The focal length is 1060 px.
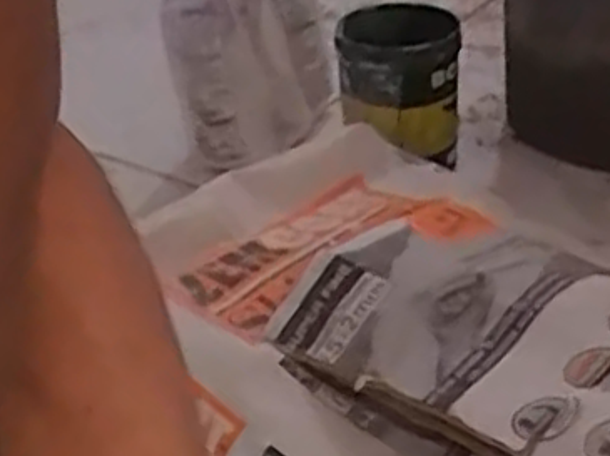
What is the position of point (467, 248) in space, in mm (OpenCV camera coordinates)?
(97, 12, 630)

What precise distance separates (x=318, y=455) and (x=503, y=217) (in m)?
0.214

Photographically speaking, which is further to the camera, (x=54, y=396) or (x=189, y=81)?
(x=189, y=81)

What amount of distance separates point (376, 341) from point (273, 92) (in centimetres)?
38.9

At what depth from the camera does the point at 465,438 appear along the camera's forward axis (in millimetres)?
534

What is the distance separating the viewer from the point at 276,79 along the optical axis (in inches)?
36.80

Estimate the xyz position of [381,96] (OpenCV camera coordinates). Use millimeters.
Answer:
(61, -103, 838)

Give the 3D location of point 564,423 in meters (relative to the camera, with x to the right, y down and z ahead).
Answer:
(0.124, 0.094, 0.496)

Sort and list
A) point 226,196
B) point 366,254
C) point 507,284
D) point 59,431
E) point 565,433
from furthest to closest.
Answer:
point 226,196, point 366,254, point 507,284, point 565,433, point 59,431

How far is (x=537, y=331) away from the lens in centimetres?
55.8

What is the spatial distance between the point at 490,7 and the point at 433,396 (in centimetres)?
65.4

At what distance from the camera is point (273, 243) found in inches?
27.94

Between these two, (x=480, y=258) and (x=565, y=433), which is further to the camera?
(x=480, y=258)

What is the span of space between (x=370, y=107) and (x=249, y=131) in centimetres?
12.3

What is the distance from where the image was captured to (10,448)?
334mm

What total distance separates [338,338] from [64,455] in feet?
0.993

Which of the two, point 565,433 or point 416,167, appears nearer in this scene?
point 565,433

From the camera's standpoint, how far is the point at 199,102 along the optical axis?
0.865 metres

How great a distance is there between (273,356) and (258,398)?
0.027m

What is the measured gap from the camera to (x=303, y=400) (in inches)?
23.96

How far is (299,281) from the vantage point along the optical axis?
64.3 cm

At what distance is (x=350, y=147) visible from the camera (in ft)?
2.712

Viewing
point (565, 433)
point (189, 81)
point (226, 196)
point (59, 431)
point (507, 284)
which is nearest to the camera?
point (59, 431)
